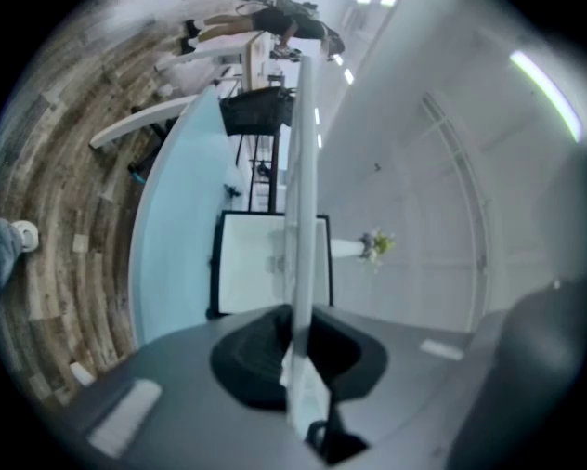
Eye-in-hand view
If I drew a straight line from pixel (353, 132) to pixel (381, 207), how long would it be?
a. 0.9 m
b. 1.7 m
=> b.
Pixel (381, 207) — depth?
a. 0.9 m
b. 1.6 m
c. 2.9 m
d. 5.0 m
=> c.
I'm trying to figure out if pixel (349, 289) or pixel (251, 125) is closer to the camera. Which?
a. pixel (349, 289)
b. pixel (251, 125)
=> b.
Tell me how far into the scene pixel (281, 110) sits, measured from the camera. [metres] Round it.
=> 0.5 m
